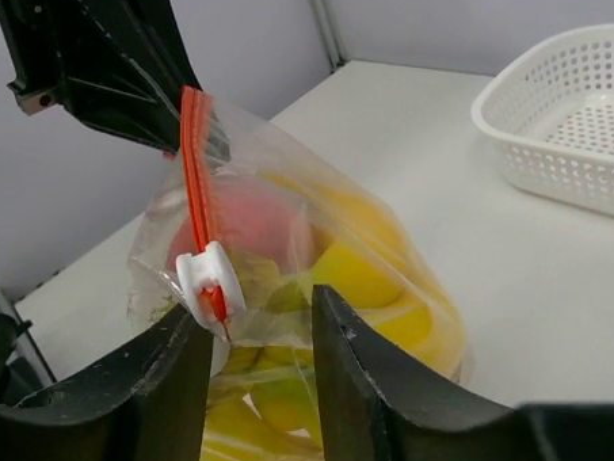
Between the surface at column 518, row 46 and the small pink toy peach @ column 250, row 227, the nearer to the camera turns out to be the small pink toy peach @ column 250, row 227.
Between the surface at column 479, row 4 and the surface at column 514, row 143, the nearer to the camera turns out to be the surface at column 514, row 143.
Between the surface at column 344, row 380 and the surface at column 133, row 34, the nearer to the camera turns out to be the surface at column 344, row 380.
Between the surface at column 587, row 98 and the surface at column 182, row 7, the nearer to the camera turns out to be the surface at column 587, row 98.
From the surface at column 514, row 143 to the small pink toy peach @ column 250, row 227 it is 412 mm.
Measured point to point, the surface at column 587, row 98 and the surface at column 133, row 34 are 604 mm apart.
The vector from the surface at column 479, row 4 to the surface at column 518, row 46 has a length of 80 mm.
